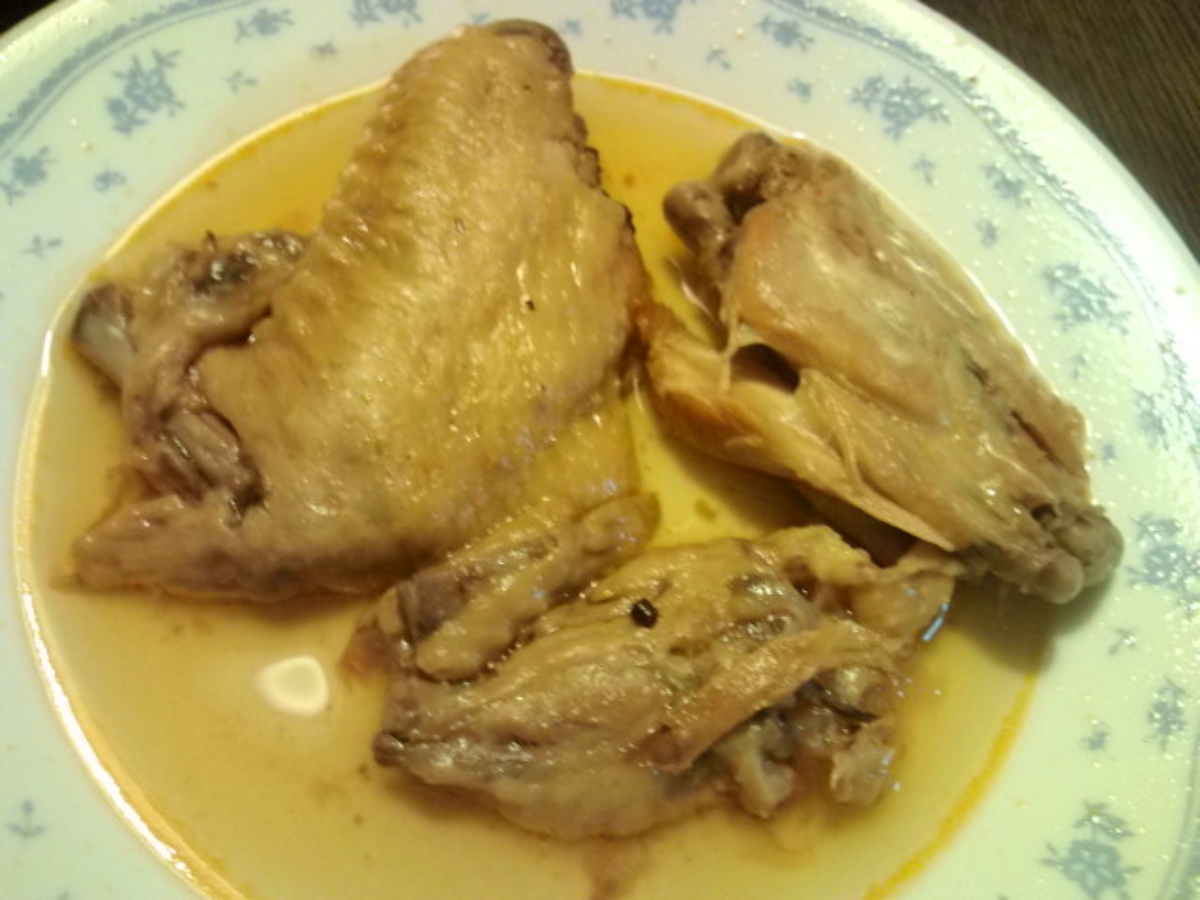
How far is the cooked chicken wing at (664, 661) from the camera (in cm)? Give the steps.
Edge pixels: (391, 695), (940, 620)
Physical span ≈ 8.7 cm
Apparent span = √((940 − 391)² + (695 − 620)²) = 554 px
Focal length ≈ 1110 px
Depth = focal length × physical span ÷ apparent span = 1110 × 8.7 ÷ 554 = 17.4 cm
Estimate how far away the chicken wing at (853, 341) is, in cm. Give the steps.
Edge pixels: (644, 329), (1121, 540)
Physical span ≈ 9.2 cm
Apparent span = √((1121 − 644)² + (540 − 329)²) = 522 px
Depth = focal length × physical span ÷ apparent span = 1110 × 9.2 ÷ 522 = 19.6 cm
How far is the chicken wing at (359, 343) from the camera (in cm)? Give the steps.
Edge pixels: (79, 581), (597, 159)
Physical span ≈ 11.7 cm
Apparent span = √((597 − 79)² + (581 − 159)²) = 668 px
Depth = focal length × physical span ÷ apparent span = 1110 × 11.7 ÷ 668 = 19.4 cm
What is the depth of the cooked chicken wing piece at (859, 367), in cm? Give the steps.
Edge pixels: (669, 191), (1113, 569)
Physical span ≈ 10.3 cm
Apparent span = √((1113 − 669)² + (569 − 191)²) = 583 px
Depth = focal length × physical span ÷ apparent span = 1110 × 10.3 ÷ 583 = 19.6 cm
